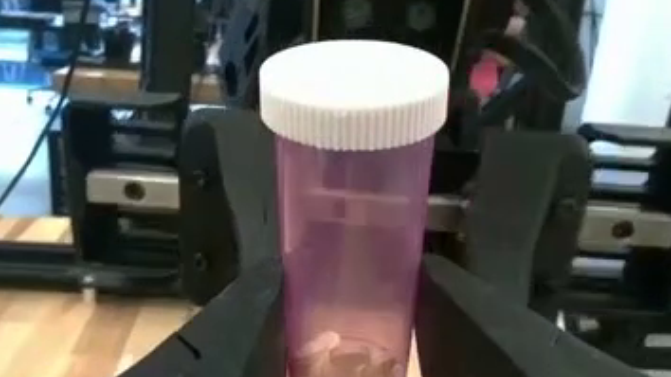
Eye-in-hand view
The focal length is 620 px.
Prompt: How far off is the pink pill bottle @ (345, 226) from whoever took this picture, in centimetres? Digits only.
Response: 8.9

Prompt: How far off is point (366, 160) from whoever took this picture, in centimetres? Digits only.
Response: 8.3

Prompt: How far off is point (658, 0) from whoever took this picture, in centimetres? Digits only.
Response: 345.1

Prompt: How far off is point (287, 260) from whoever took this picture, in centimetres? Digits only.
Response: 9.9

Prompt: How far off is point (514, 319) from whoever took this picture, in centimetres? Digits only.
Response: 8.0

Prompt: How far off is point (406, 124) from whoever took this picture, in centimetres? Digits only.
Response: 8.1

